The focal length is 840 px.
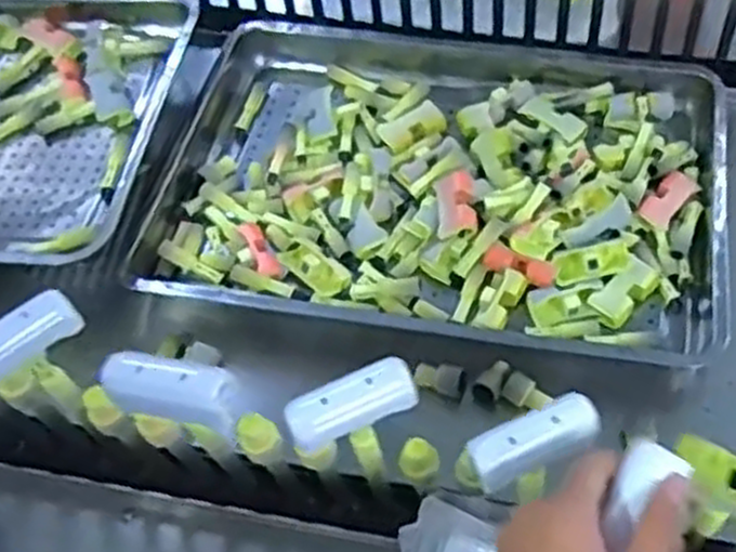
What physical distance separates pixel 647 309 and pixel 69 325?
0.519m

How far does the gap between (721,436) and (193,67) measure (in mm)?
768

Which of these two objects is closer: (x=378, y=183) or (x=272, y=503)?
(x=272, y=503)

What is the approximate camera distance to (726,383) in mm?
755

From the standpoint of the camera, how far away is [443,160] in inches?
35.47

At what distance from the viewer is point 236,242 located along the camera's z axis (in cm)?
88.6

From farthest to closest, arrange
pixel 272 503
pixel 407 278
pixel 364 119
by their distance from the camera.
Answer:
pixel 364 119 > pixel 407 278 > pixel 272 503

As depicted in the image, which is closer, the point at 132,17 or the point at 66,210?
the point at 66,210

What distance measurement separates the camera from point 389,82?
1.001 m

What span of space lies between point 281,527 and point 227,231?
317mm

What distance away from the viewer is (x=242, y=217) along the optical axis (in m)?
0.905

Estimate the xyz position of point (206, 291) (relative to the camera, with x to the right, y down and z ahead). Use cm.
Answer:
(-15.3, 1.4, 84.7)

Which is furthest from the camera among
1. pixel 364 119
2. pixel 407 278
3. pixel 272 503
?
pixel 364 119

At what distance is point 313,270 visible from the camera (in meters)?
0.861

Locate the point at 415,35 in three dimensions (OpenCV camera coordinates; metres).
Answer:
(0.061, -0.296, 1.023)

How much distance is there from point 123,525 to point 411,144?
47.6 cm

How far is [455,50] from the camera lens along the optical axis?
0.986 meters

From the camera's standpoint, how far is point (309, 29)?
41.52 inches

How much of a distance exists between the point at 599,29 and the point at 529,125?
0.149 metres

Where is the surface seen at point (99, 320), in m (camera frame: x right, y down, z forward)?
(-0.273, 0.045, 0.919)

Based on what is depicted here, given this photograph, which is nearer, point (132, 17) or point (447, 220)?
point (447, 220)

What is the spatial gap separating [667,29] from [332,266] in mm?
472

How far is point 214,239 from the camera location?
899 millimetres
